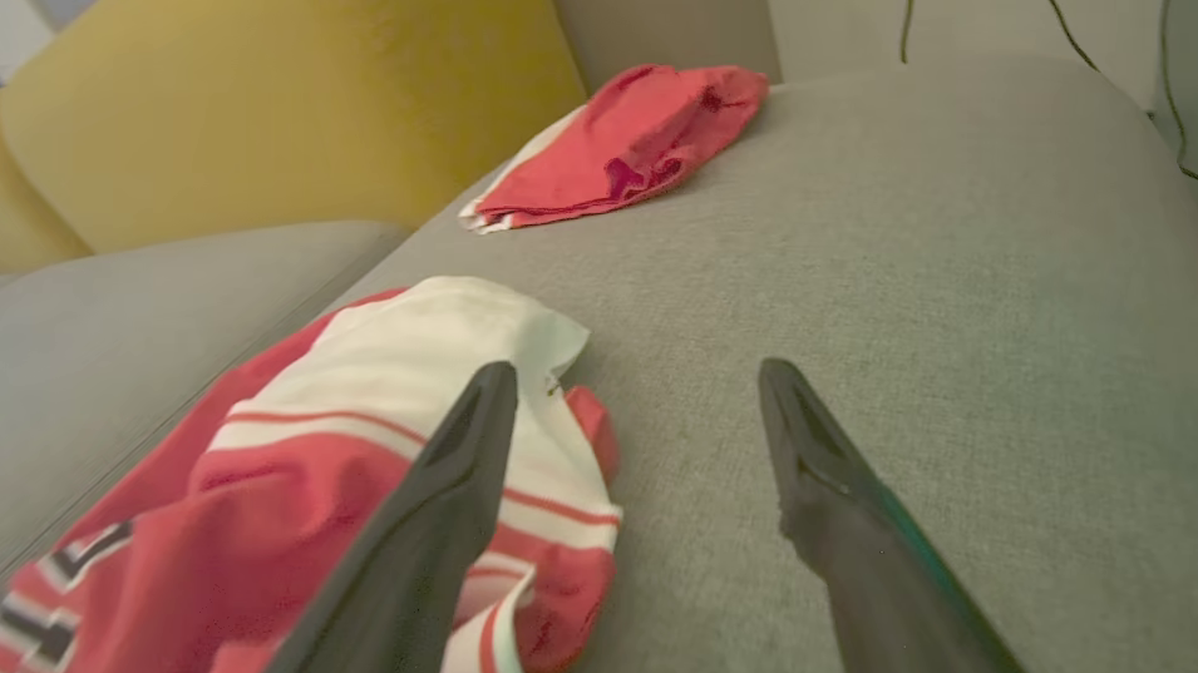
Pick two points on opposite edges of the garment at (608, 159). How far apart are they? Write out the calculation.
Actual size ≈ 16.9 cm
Endpoints: (520, 226), (732, 66)
Apparent size = √((732 - 520)² + (226 - 66)²) = 266 px
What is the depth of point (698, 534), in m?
0.175
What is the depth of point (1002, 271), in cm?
23.4
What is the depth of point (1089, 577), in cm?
14.6
